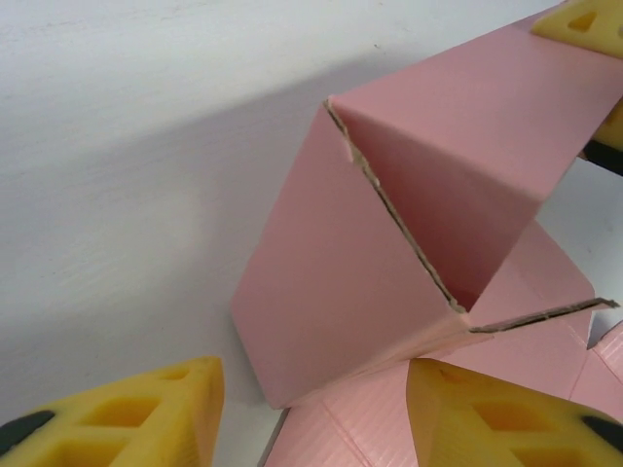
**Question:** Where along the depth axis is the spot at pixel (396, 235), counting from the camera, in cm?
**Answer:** Close to 6.5 cm.

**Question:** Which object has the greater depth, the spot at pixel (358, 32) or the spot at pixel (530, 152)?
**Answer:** The spot at pixel (358, 32), I'd say.

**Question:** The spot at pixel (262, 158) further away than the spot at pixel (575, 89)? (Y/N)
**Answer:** Y

